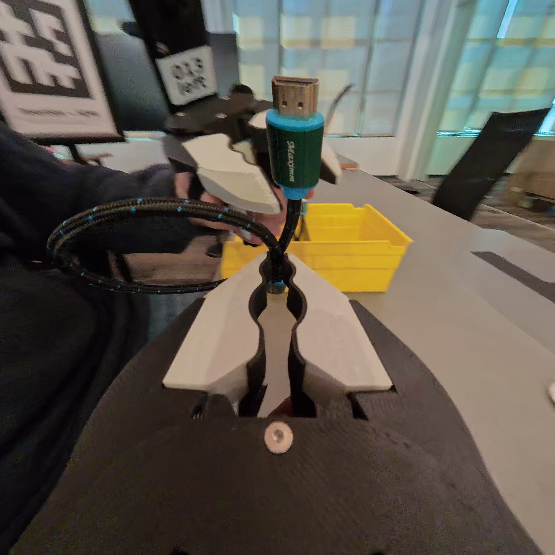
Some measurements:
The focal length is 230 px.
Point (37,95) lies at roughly 49 cm from the camera.
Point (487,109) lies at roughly 414 cm from the camera.
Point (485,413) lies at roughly 24 cm from the camera.
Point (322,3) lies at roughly 360 cm from the camera.
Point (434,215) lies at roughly 79 cm from the camera.
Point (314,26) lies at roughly 373 cm from the camera.
